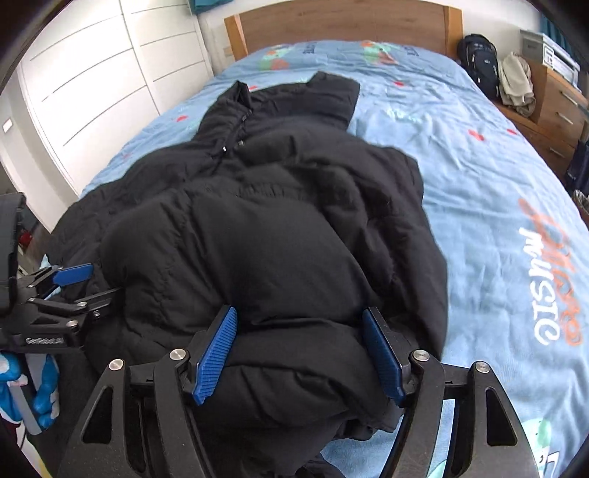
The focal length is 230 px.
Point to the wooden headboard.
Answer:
(342, 25)

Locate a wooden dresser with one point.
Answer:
(560,106)

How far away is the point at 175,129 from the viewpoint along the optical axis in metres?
0.554

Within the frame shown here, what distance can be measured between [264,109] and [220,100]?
5.14 inches

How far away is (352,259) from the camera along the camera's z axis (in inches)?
4.49

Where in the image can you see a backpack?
[480,68]

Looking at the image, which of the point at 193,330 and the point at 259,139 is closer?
the point at 193,330

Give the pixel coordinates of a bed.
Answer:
(496, 176)

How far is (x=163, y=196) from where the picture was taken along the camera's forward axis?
13.2 centimetres

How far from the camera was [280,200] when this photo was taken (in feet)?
0.426

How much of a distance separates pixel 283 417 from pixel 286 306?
0.052 meters

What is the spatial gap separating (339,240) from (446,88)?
864 mm

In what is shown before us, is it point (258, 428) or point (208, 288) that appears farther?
point (208, 288)

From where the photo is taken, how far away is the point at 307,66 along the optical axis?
0.812 m

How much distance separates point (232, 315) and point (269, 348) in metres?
0.026

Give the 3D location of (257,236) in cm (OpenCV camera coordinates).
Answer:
(-2.1, -0.8, 11.4)

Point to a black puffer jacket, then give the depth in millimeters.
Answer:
[257, 228], 116 millimeters

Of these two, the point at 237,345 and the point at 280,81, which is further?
the point at 280,81

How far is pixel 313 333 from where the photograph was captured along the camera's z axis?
3.94 inches

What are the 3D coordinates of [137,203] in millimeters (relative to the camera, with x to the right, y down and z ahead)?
(-248, -74, 280)

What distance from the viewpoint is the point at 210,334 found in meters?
0.087

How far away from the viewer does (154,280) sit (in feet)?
0.368
